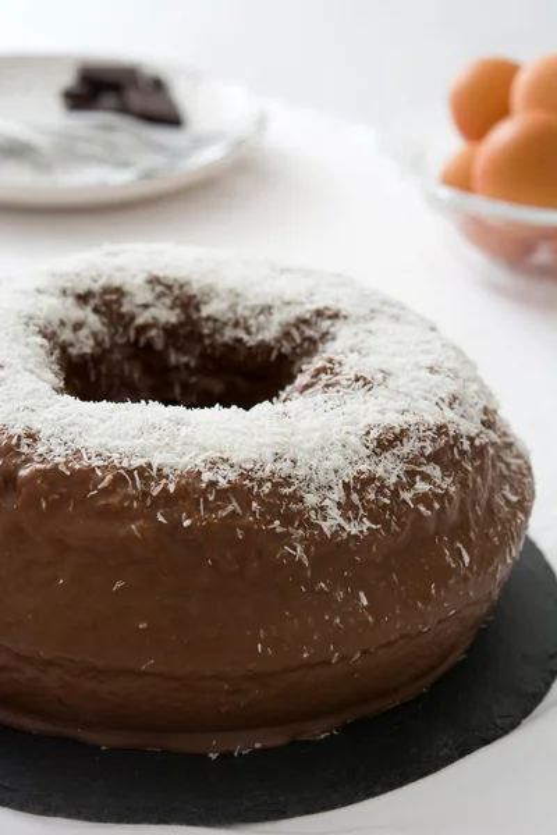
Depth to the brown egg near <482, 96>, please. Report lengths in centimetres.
approximately 106 cm
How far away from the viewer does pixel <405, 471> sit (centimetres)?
approximately 70 cm
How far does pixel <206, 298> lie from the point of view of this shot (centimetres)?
approximately 79 cm
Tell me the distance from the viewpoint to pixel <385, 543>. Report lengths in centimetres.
approximately 69 cm
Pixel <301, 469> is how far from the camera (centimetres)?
approximately 69 cm
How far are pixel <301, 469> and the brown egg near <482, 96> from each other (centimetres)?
approximately 43 cm
